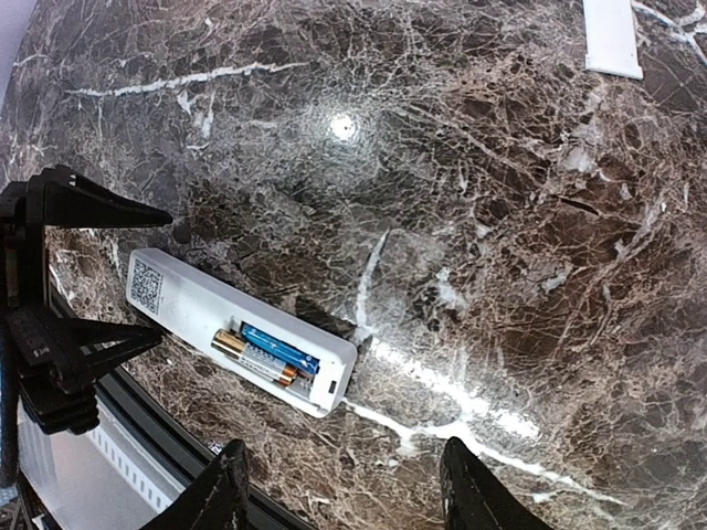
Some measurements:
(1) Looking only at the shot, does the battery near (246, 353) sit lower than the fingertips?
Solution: No.
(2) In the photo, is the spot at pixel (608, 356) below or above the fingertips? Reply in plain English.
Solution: The spot at pixel (608, 356) appears above the fingertips in the photo.
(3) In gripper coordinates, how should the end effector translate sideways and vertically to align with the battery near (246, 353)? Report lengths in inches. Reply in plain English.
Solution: The alignment correction needed for the battery near (246, 353) in the gripper's own frame is 1.8in to the left and 0.9in down.
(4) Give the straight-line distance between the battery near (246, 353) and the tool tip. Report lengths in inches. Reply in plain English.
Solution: The Euclidean distance from the gripper fingertips to the battery near (246, 353) is 3.6in.
